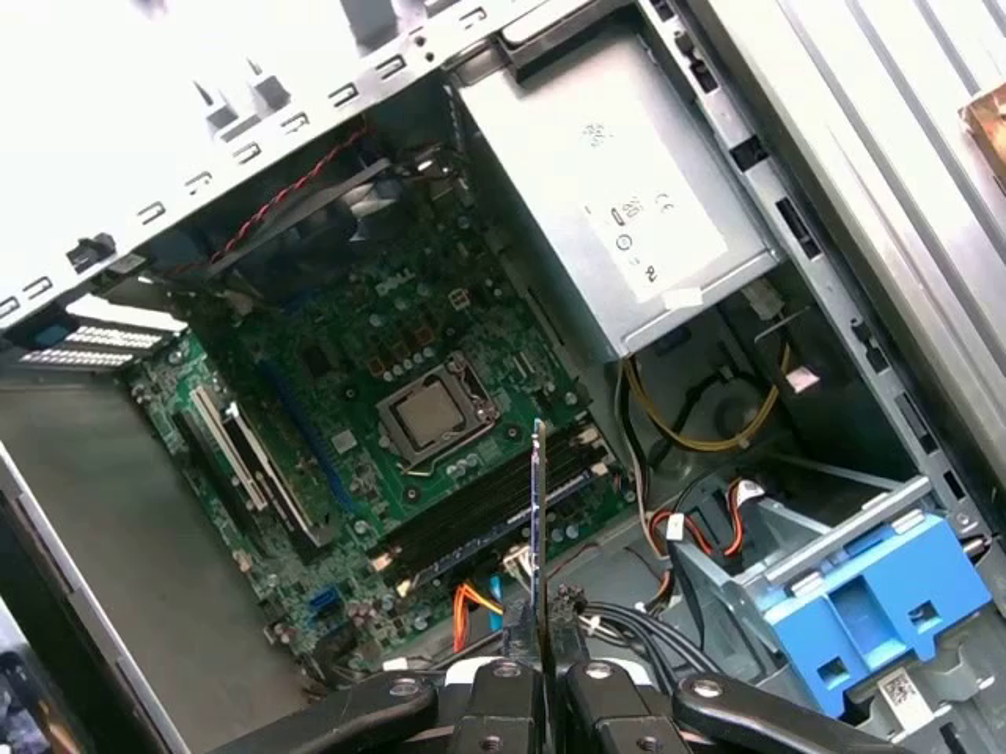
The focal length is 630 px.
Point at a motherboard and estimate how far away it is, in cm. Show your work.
Pixel: (343, 424)
Edge pixels: (210, 518), (542, 333)
Size in pixels = sqrt((542 - 210)^2 + (518 - 333)^2) = 380 px
True size: about 24.2 cm
Depth = focal length * true size / size in pixels = 630 * 24.2 / 380 = 40.1 cm
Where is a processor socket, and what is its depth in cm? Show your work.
Pixel: (445, 407)
Edge pixels: (391, 439), (480, 384)
Size in pixels = sqrt((480 - 391)^2 + (439 - 384)^2) = 105 px
True size: about 6.6 cm
Depth = focal length * true size / size in pixels = 630 * 6.6 / 105 = 39.6 cm
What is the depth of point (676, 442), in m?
0.369
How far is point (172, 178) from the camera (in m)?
0.242
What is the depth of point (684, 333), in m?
0.406
